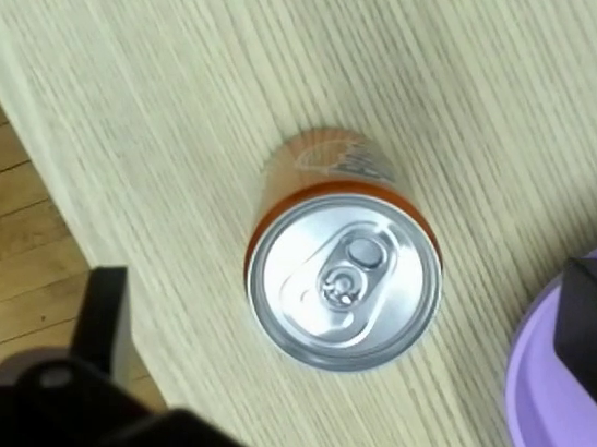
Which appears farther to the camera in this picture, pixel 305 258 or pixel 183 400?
pixel 183 400

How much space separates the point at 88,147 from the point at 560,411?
225 mm

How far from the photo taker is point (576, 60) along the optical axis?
1.035ft

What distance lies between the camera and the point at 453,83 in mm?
318

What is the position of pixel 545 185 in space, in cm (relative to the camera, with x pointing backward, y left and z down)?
(-32.8, -9.5, -1.5)

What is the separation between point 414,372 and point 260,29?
0.157 metres

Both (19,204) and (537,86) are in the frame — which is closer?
(537,86)

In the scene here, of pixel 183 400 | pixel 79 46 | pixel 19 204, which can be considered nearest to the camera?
pixel 79 46

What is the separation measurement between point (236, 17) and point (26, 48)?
0.284 ft

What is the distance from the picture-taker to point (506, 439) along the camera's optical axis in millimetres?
357

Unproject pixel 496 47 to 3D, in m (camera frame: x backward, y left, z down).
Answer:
(-0.315, -0.073, -0.067)

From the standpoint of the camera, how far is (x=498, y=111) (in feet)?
1.052

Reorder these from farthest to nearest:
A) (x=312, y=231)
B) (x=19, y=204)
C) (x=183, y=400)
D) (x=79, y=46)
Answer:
1. (x=19, y=204)
2. (x=183, y=400)
3. (x=79, y=46)
4. (x=312, y=231)

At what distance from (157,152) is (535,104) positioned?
148 mm

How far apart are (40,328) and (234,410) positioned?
864mm

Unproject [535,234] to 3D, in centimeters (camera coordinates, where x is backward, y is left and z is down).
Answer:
(-33.3, -9.2, 0.4)

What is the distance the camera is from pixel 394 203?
22.3cm

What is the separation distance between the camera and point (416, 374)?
34.9 centimetres

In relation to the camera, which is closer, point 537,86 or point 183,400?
point 537,86

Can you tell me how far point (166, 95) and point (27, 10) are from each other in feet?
0.216

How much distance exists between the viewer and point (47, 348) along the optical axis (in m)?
1.151

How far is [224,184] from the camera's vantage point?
1.080 ft

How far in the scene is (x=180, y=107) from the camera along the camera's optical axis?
321 millimetres
